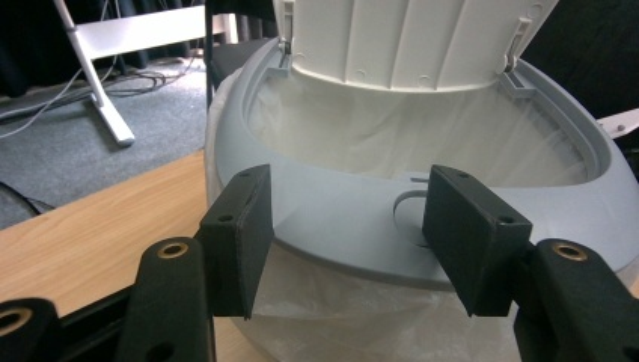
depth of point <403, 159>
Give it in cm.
26 cm
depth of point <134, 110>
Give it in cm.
167 cm
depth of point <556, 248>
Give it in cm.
7 cm
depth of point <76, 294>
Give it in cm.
33 cm
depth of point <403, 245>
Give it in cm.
9 cm
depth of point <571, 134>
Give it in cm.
17 cm
